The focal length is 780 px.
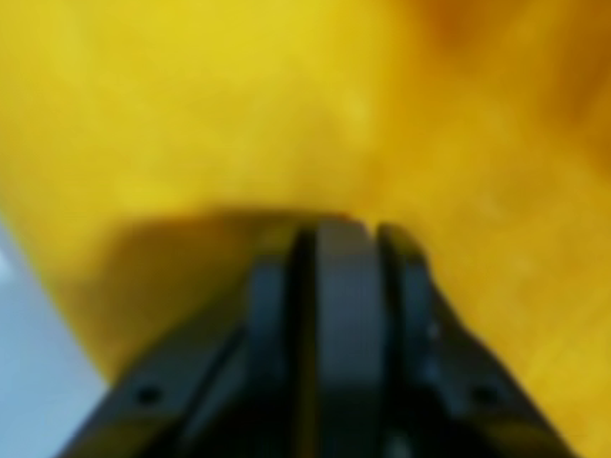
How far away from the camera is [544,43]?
13.4 cm

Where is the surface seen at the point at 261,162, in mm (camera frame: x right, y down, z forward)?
(-6, -10, 118)

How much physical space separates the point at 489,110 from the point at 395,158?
0.063 ft

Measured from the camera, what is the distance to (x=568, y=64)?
0.14 m

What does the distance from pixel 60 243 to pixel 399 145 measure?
0.06 metres

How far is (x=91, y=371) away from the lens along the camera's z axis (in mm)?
111

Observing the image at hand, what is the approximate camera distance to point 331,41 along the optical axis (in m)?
0.12

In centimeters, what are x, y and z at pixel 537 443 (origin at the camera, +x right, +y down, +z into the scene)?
(2.4, 2.2, 7.6)

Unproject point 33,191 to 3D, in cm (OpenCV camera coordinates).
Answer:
(-3.7, -0.5, 10.9)

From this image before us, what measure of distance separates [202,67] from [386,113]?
0.03 metres

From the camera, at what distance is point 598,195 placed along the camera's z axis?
0.438ft

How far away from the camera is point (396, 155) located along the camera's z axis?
0.424 ft

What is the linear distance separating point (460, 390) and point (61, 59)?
0.07 metres

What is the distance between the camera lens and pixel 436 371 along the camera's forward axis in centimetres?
8.6

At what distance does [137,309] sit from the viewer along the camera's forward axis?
4.36 inches

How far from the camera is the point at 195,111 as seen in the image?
0.12 m
